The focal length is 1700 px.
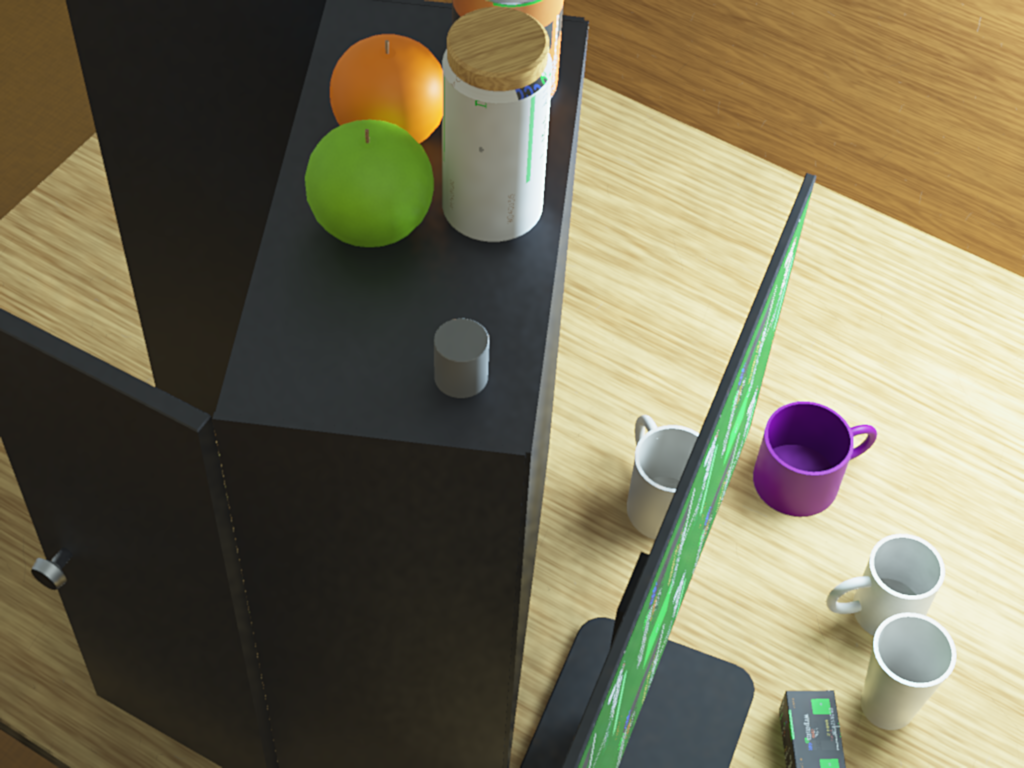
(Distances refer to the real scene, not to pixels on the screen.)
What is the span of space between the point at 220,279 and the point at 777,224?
67.3 cm

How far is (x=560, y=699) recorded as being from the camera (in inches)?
59.78

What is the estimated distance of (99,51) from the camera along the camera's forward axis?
1.274 metres

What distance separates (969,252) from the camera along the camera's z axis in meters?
1.859

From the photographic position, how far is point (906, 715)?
4.892 feet

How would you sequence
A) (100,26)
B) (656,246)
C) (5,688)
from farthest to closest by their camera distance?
(656,246), (5,688), (100,26)

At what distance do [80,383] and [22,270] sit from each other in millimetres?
802

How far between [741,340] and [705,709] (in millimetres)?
472

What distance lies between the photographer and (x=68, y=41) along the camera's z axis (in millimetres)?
3109

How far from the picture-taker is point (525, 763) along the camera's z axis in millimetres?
1482

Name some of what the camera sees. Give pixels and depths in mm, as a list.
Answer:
- cylinder (461,358): 1004 mm
- jar (495,123): 1012 mm

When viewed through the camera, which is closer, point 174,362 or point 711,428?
point 711,428

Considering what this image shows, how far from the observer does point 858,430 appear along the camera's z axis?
1633 mm

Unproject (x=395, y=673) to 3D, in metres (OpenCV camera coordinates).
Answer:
(-0.087, 0.216, 1.265)

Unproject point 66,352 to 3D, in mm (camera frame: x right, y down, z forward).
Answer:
(-274, -19, 1043)

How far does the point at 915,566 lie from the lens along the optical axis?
62.07 inches

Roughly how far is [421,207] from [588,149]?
2.917 ft

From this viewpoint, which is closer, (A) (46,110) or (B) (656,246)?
(B) (656,246)
